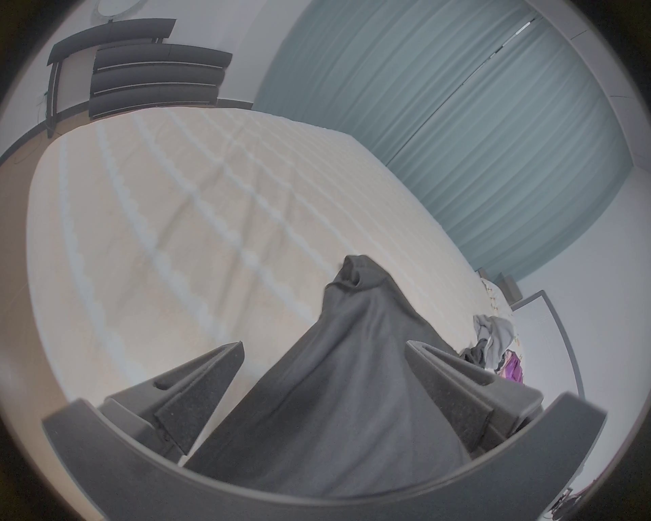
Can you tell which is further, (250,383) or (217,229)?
(217,229)

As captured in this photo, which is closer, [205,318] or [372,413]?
[205,318]

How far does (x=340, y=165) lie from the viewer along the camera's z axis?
528mm

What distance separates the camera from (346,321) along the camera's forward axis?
0.199 metres

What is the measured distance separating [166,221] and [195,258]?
0.058 m

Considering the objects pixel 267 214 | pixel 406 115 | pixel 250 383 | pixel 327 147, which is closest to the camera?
pixel 250 383

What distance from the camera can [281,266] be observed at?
20.3cm

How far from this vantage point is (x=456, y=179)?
3.657 feet

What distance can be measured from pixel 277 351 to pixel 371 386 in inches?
4.59

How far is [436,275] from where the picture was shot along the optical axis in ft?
1.582

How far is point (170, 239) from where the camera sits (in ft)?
0.462

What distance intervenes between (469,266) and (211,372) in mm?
1443

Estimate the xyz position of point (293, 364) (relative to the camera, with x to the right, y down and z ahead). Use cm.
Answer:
(-2.8, 9.4, 14.3)

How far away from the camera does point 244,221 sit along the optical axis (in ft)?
0.673

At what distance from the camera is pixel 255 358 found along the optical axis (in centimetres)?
13.7

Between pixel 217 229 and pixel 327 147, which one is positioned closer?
pixel 217 229

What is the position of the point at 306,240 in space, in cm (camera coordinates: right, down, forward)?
(-2.6, -2.9, 25.0)

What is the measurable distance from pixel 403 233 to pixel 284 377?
0.487 meters

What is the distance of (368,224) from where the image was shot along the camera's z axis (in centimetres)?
38.7

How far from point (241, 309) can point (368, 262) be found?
16.9cm

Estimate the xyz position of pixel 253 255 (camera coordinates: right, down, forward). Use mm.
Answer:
(-80, -6, 189)

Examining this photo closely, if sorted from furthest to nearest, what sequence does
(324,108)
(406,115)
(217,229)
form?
(324,108), (406,115), (217,229)

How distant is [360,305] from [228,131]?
0.429 metres
